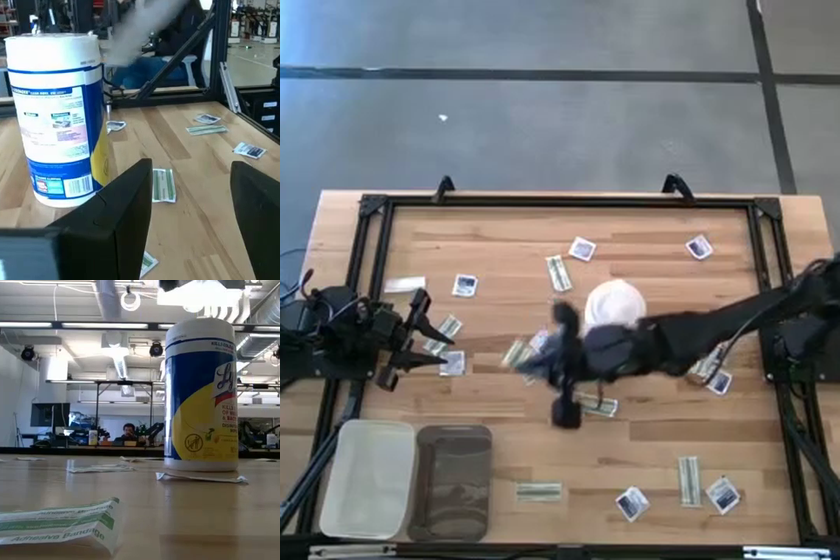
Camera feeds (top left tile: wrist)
[request] How far from the tips of my gripper is the canister at [58, 115]? No need to be exact. Reply in plain English.
[reply] The canister at [58, 115] lies roughly 27 cm from the fingertips.
